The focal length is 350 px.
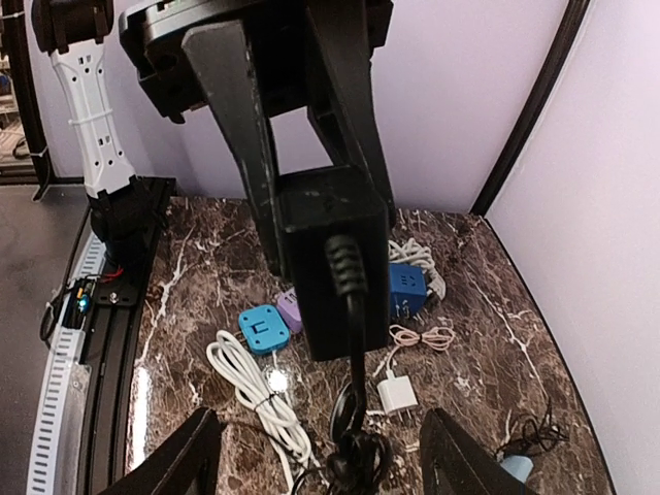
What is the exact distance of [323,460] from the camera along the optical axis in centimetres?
36.7

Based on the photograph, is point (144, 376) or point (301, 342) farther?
point (301, 342)

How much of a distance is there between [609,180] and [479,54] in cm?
33.8

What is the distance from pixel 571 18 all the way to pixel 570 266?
500 millimetres

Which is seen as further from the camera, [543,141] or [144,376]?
[543,141]

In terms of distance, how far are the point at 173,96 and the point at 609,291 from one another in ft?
2.199

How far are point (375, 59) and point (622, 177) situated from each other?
482 mm

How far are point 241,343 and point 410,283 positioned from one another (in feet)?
0.849

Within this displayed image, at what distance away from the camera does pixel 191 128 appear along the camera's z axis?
1.971 feet

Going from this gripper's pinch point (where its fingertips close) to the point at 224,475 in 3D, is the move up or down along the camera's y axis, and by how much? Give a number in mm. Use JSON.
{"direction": "down", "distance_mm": 203}

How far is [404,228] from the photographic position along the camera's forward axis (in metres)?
0.700

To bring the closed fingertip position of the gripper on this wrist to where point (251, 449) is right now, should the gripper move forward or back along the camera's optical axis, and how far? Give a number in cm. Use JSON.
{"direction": "forward", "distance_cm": 26.8}

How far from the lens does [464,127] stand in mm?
675

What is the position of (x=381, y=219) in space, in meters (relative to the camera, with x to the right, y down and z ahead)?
(0.014, -0.007, 0.081)

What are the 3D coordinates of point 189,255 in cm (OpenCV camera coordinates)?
(-21.2, 1.1, 54.5)

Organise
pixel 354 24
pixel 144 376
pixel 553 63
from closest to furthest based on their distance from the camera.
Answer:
pixel 354 24 < pixel 144 376 < pixel 553 63

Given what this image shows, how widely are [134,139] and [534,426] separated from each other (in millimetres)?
857

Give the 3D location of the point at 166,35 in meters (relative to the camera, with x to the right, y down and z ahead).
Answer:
(-0.047, -0.065, 0.087)

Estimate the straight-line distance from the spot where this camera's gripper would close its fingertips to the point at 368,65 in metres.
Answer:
0.107

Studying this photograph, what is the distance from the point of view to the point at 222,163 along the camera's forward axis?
26.27 inches

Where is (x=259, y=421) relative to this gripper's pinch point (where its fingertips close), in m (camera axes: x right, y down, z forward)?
(-0.074, 0.156, 0.295)

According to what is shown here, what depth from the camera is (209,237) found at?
0.581 m

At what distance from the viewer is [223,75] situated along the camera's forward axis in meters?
0.089

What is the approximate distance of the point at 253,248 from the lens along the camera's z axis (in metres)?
0.584

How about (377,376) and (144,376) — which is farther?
(377,376)

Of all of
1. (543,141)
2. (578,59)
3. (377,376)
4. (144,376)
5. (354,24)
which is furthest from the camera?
(543,141)

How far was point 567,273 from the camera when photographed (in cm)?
56.8
